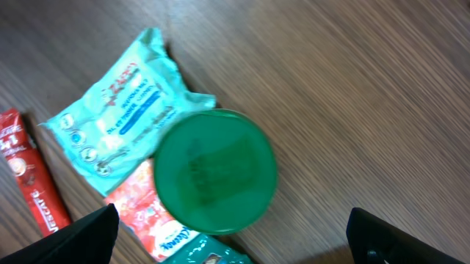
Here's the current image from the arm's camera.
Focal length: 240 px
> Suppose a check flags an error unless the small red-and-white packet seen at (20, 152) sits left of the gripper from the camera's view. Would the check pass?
Yes.
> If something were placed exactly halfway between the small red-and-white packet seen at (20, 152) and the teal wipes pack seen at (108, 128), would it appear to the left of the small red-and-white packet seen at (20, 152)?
No.
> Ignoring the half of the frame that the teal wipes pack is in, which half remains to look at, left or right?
Right.
